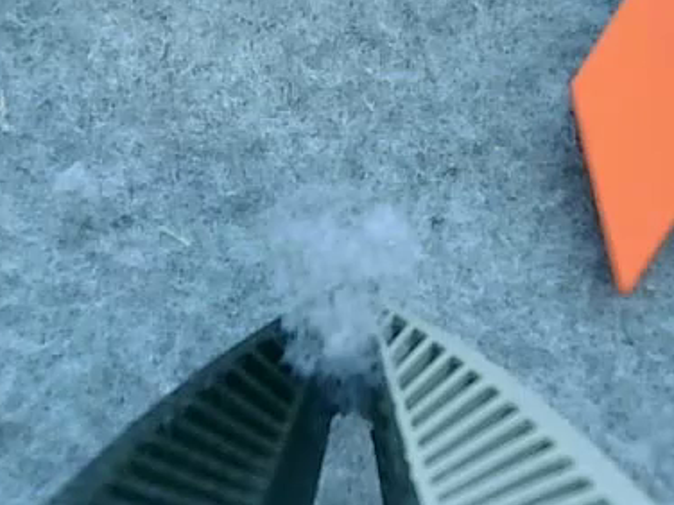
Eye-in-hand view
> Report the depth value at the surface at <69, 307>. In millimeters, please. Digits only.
137
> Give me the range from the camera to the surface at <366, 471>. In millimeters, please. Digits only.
127
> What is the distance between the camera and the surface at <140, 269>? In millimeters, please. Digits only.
136
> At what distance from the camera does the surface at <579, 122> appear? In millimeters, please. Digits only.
117
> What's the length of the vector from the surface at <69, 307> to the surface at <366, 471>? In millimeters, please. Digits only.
55
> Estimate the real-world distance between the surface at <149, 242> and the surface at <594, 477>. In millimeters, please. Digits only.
81
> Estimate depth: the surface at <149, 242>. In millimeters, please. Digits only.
136
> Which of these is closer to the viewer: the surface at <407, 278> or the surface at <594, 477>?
surface at <594, 477>
